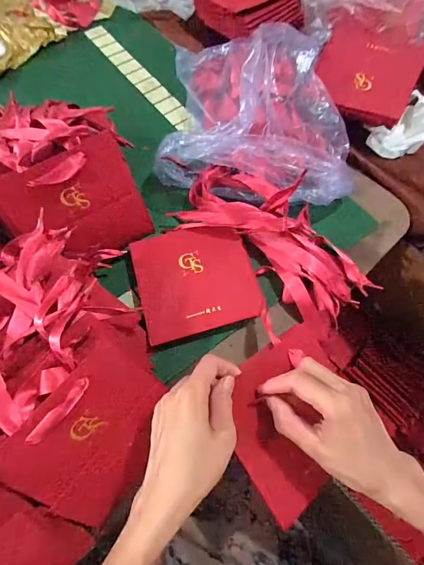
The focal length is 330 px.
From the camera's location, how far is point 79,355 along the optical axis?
315 millimetres

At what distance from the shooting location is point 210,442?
264 mm

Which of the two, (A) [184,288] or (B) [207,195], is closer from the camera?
(A) [184,288]

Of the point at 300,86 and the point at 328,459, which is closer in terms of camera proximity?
the point at 328,459

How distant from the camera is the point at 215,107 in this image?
522mm

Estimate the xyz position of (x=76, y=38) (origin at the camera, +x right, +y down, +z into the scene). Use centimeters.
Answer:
(-25.3, -45.4, 62.1)

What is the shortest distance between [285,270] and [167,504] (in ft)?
0.918

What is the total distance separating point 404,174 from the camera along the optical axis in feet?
1.674

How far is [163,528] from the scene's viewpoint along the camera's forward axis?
0.236 m

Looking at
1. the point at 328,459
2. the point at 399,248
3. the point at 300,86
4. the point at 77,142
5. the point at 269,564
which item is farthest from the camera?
the point at 399,248

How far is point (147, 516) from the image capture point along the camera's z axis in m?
0.240

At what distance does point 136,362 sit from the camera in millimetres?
373

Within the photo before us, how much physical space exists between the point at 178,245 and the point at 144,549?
0.305 m

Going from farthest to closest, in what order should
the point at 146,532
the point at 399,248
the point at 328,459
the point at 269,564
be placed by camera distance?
the point at 399,248 → the point at 269,564 → the point at 328,459 → the point at 146,532

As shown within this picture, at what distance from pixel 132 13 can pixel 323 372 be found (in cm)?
76.0

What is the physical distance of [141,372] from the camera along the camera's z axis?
1.229 ft

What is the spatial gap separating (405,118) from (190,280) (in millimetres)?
417

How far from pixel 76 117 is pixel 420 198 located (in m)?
0.480

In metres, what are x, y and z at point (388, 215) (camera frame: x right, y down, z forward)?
(0.248, -0.095, 0.470)

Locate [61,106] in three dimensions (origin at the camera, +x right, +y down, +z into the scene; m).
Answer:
(-0.191, -0.224, 0.424)

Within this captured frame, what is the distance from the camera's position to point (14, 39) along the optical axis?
1.957ft

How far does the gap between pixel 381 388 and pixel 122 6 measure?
0.893 metres

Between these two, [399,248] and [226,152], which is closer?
[226,152]
